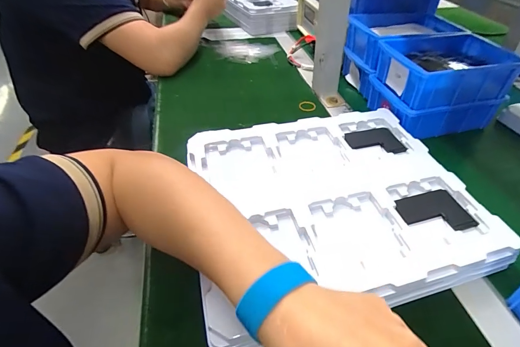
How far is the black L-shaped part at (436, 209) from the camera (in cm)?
35.6
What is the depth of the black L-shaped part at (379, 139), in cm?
45.7
